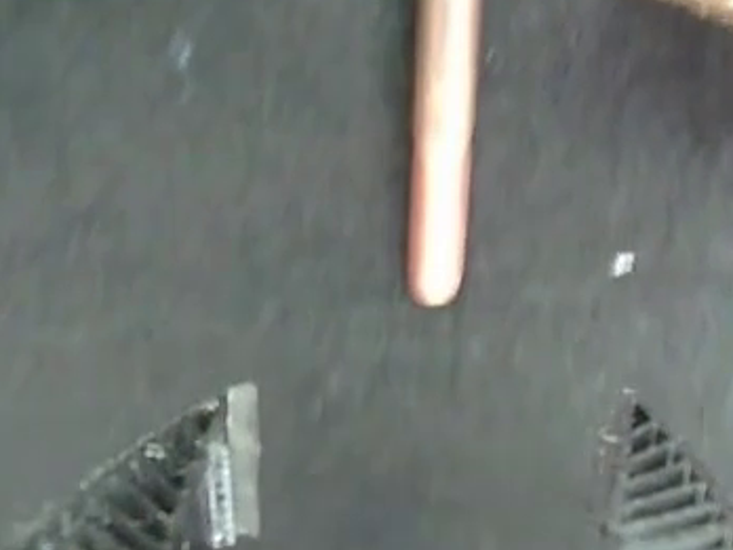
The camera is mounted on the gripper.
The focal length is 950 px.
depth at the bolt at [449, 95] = 15 cm.
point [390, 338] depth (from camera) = 17 cm.
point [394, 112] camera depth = 16 cm.
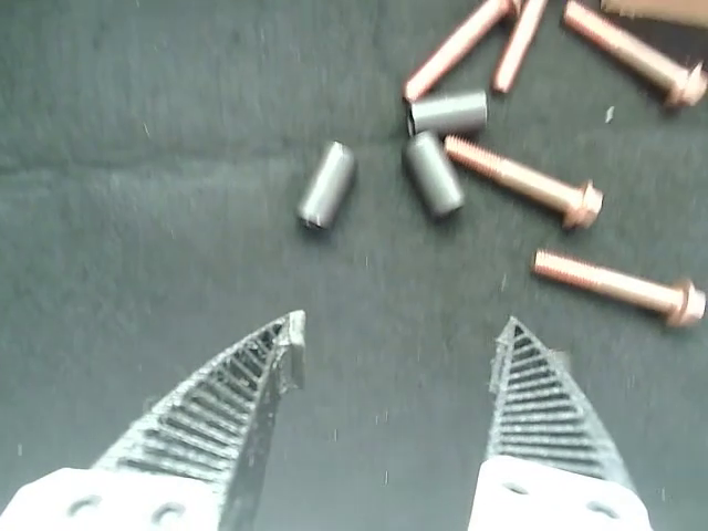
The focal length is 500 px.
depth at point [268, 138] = 23 cm.
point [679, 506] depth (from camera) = 21 cm.
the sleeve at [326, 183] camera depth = 21 cm.
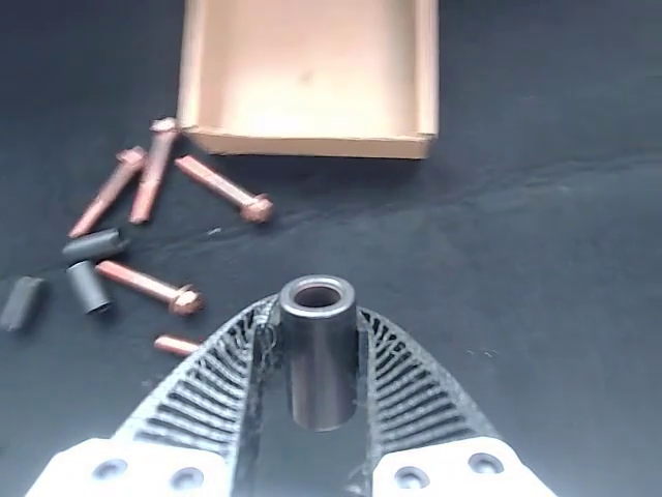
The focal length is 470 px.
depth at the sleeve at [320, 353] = 12 cm.
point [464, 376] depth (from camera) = 29 cm.
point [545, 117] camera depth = 32 cm.
